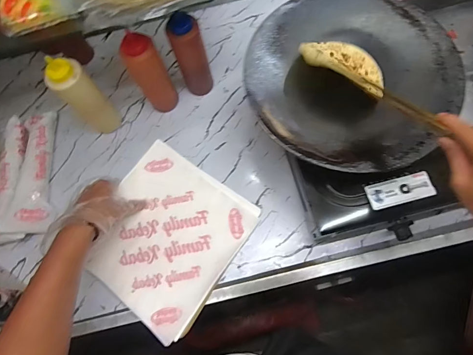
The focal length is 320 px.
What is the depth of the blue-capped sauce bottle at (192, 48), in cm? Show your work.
Edge pixels: (176, 11), (203, 95)
True size ≈ 16.7 cm
Size in pixels = √((203 − 176)² + (95 − 11)²) = 88 px
Distance = focal length × true size / size in pixels = 320 × 16.7 / 88 = 60.7 cm
